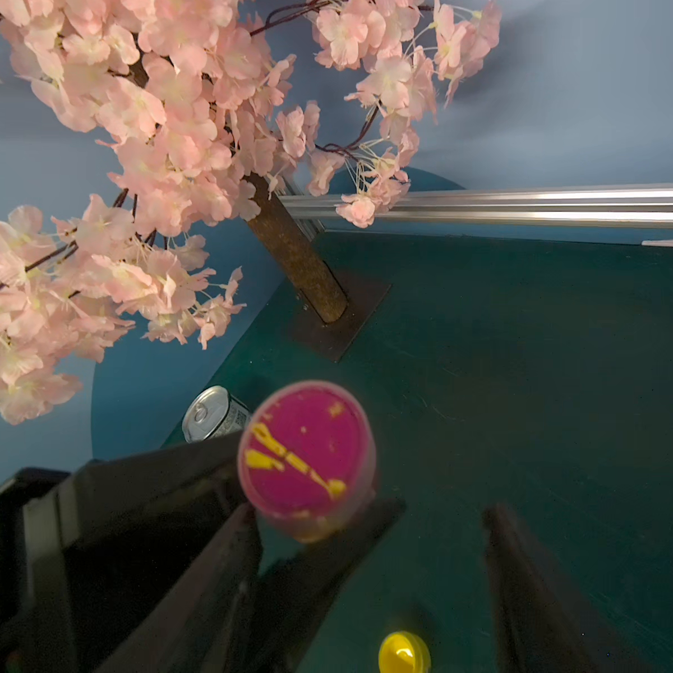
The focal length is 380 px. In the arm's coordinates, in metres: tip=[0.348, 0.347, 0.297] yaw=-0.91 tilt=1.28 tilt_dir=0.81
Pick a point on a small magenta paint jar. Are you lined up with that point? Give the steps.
Small magenta paint jar: pixel (306, 450)
Where the gripper would land if lowered straight down: (531, 657)
Offset right in the image ≈ -0.006 m
Offset up in the image ≈ 0.011 m
Image right, in the arm's axes = (cos(yaw), sin(yaw)) = (cos(-0.91), sin(-0.91)) = (0.614, -0.790)
Image up, in the arm's axes = (-sin(yaw), cos(yaw)) = (0.790, 0.614)
Move = offset right × image right + offset up × image up = -0.006 × (0.614, -0.790) + 0.011 × (0.790, 0.614) = (0.005, 0.011) m
New position = tip + move = (0.348, 0.347) + (0.005, 0.011) = (0.353, 0.358) m
Distance to move = √(0.005² + 0.011²) = 0.012 m
Lined up (within 0.02 m)? 0.012 < 0.02, so yes
